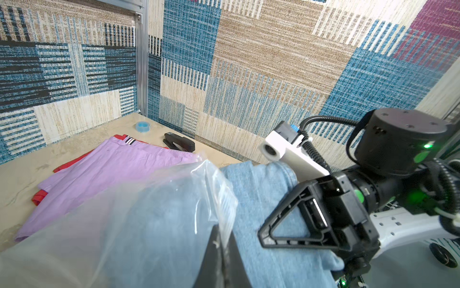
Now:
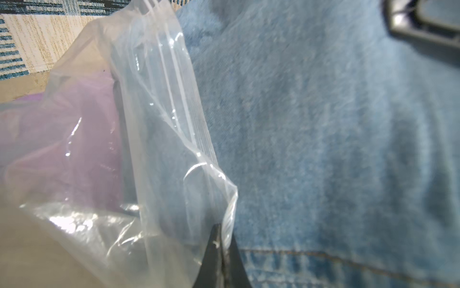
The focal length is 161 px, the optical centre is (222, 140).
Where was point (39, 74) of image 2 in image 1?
[54, 144]
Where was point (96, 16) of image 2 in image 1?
[101, 93]
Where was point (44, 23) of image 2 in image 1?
[62, 106]
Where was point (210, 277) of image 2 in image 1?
on the gripper
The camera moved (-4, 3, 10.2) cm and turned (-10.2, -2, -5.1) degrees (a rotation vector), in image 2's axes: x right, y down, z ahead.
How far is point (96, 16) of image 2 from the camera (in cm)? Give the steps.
Same point in image 1: (101, 93)
Lens distortion: small, but non-square pixels can throw off triangulation
Depth ~ 46.8 cm
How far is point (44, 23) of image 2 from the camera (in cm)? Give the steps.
Same point in image 1: (62, 106)
Lens distortion: small, but non-square pixels can throw off triangulation
Depth ~ 37.7 cm
